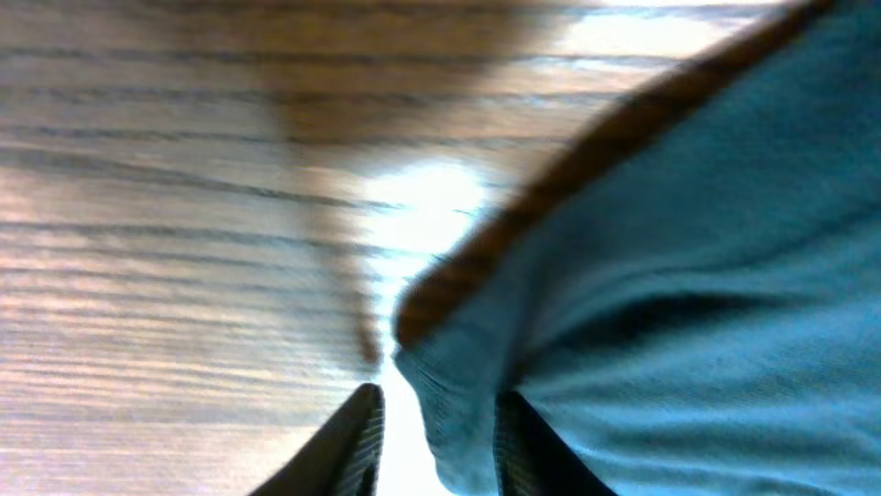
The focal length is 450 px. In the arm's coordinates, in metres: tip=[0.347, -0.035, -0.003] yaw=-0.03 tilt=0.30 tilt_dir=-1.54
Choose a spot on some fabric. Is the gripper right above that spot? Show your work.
Fabric: pixel (671, 317)
Spot straight below the gripper: (437, 388)
Error right in the picture ≈ 0.041 m
Error up in the picture ≈ 0.026 m
Picture right, in the arm's axes = (cos(yaw), sin(yaw)) = (cos(-0.03), sin(-0.03)) = (1.000, -0.030)
Picture up, in the arm's axes = (-sin(yaw), cos(yaw)) = (0.030, 1.000)
Move = error right × picture right + error up × picture up = 0.041 × (1.000, -0.030) + 0.026 × (0.030, 1.000) = (0.042, 0.025) m
Target = tip + move = (0.347, -0.035) + (0.042, 0.025) = (0.389, -0.010) m
Length of the move = √(0.042² + 0.025²) = 0.049 m
Lined up (within 0.02 m)? 0.049 ≥ 0.02, so no
